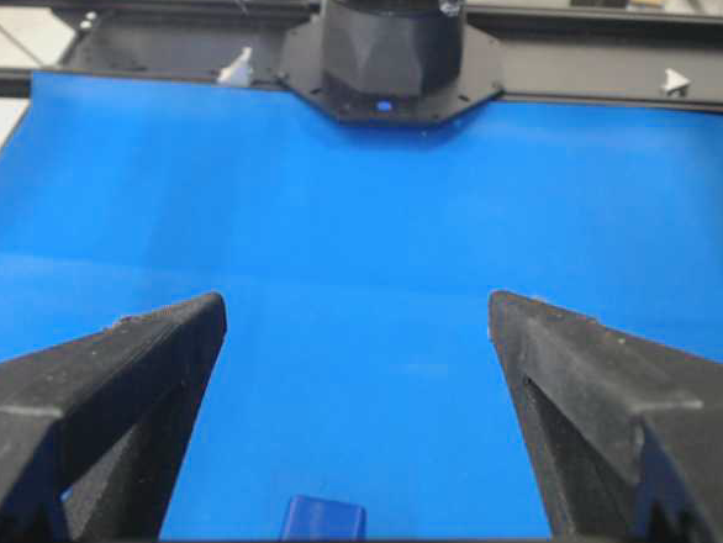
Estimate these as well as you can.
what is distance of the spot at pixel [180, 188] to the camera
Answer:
0.615 meters
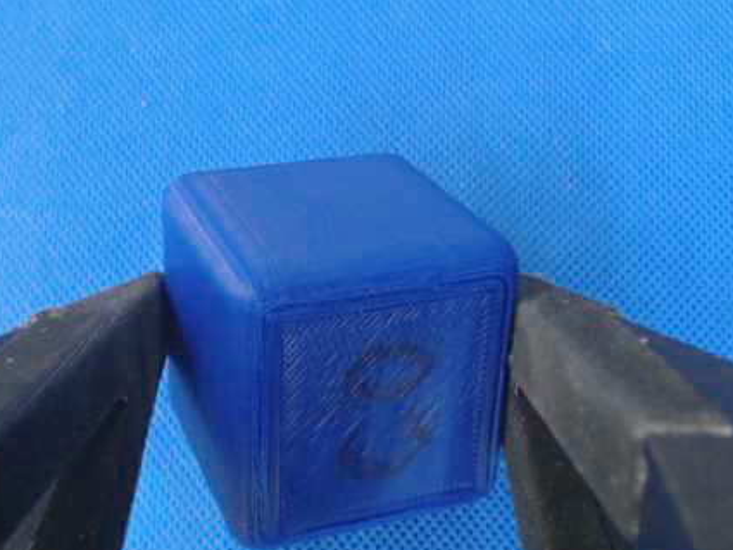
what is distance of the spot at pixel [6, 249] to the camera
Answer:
0.198 meters
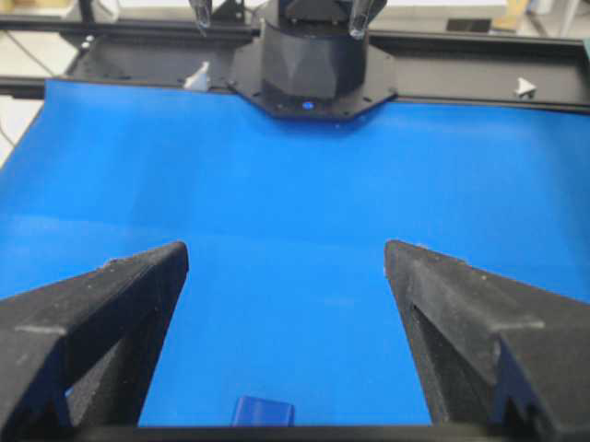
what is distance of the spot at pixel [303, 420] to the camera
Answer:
0.424 meters
